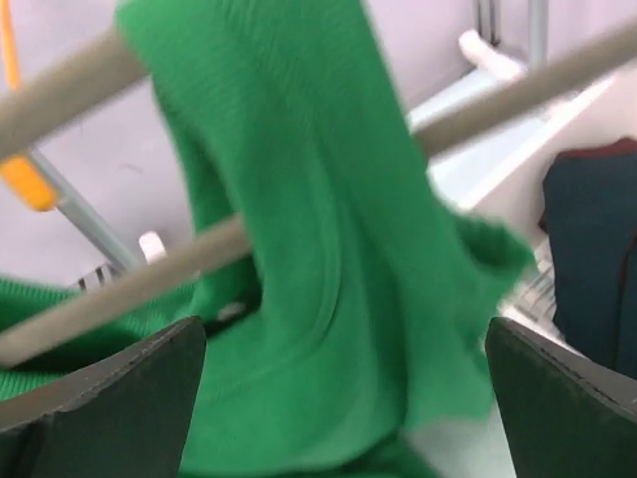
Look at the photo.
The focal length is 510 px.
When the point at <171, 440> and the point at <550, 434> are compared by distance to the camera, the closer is the point at <550, 434>.
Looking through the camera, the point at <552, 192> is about 45.2cm away.
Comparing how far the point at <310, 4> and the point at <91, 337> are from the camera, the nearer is the point at <310, 4>.
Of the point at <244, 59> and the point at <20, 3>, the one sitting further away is the point at <20, 3>.
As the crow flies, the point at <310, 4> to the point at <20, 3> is 57.6cm.
